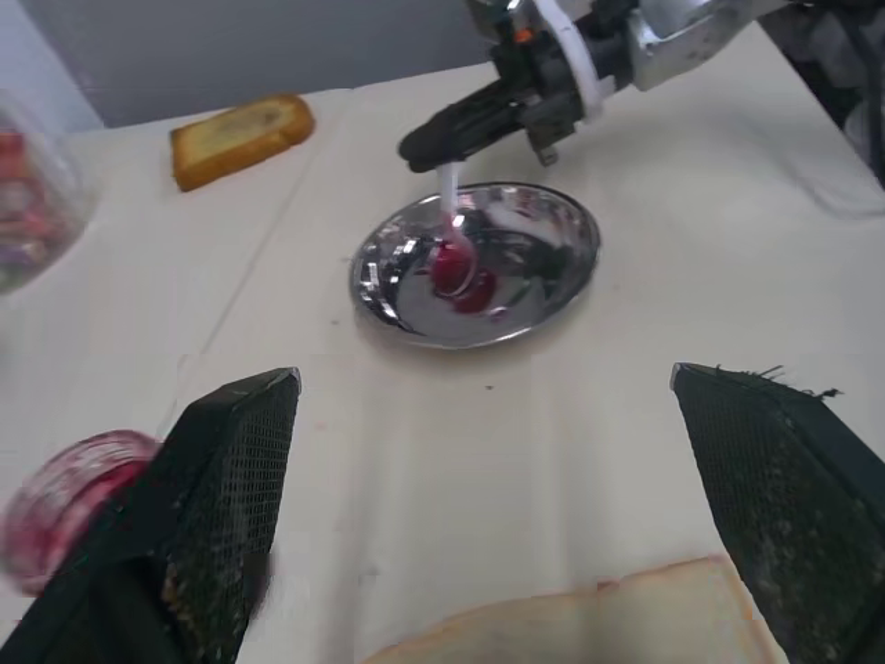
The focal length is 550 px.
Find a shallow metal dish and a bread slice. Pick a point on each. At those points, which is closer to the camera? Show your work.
Shallow metal dish: pixel (533, 234), depth ≈ 32.3 cm
Bread slice: pixel (226, 144), depth ≈ 52.5 cm
Comparison: 32.3 < 52.5
Closer: shallow metal dish
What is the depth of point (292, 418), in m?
0.098
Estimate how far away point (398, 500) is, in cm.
23.8
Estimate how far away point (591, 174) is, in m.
0.368
